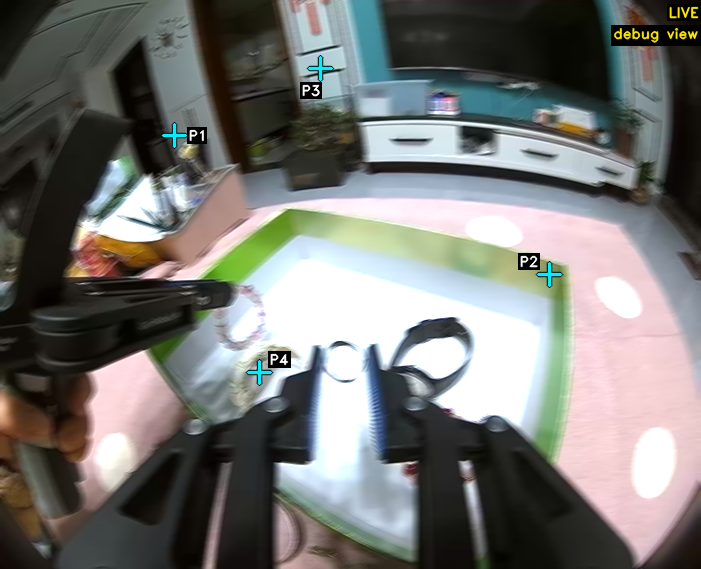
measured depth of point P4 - 8 in
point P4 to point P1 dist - 124 in
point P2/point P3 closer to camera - point P2
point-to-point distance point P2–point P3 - 81 in
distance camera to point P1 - 85 in
